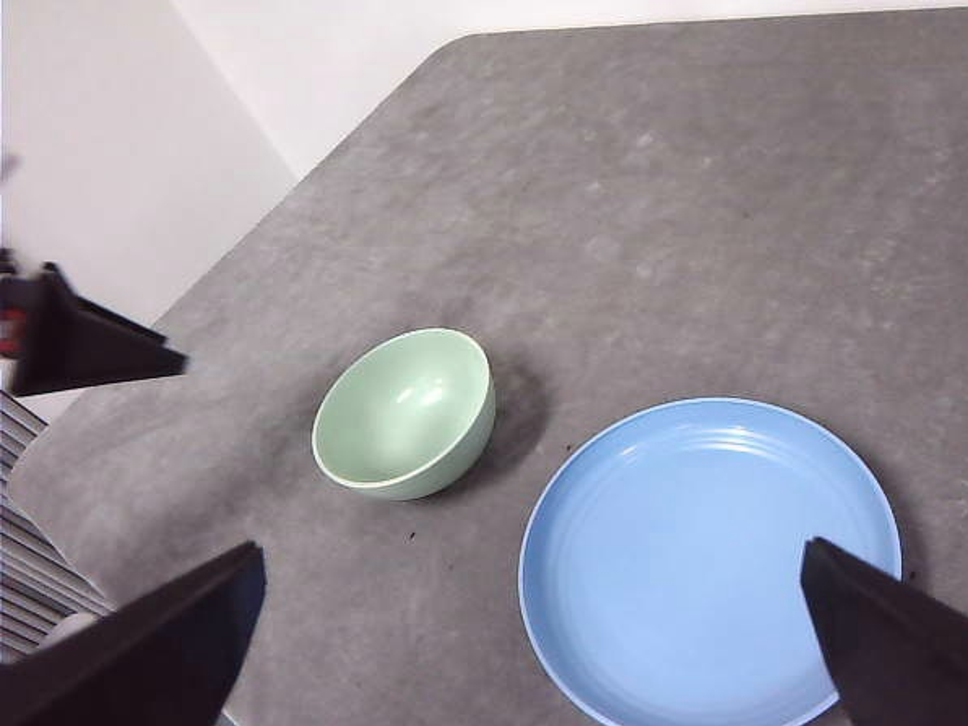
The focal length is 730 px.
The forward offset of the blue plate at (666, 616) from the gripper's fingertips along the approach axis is 0.22 m.
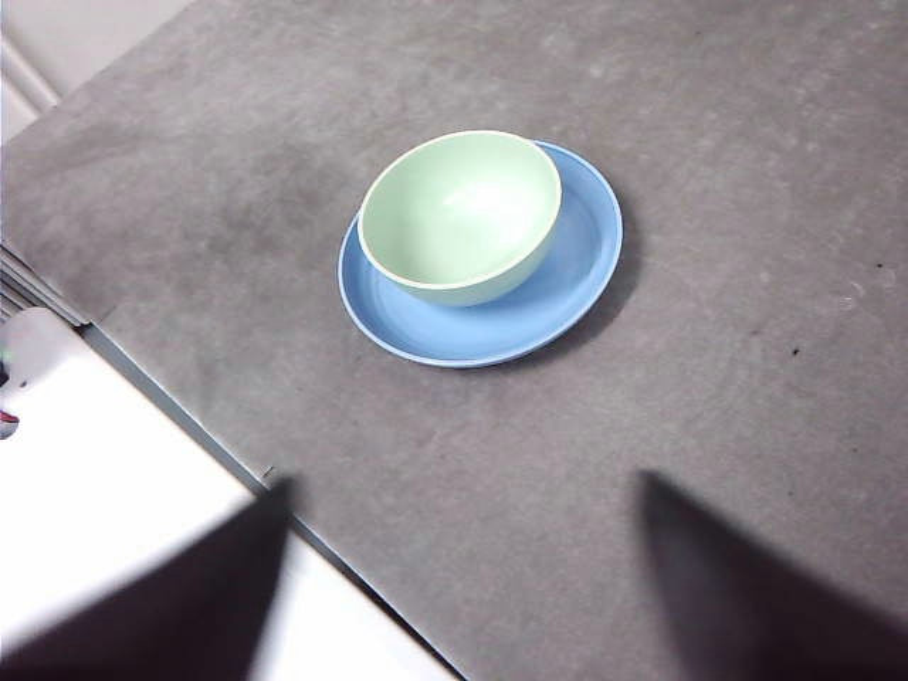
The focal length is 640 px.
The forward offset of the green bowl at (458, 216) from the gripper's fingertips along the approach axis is 0.36 m.
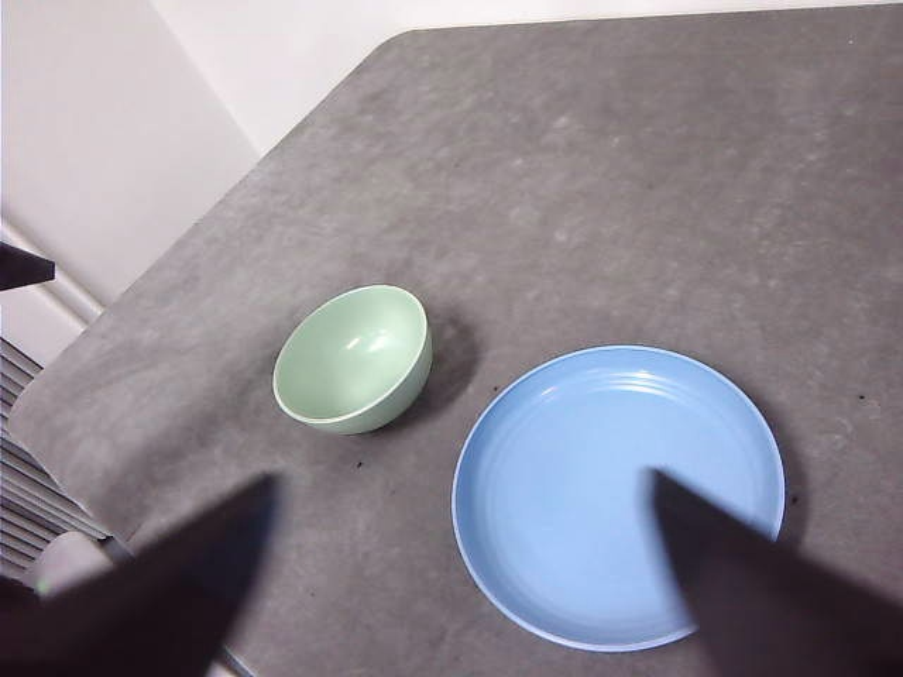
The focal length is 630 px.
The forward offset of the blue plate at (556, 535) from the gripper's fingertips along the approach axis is 0.22 m.
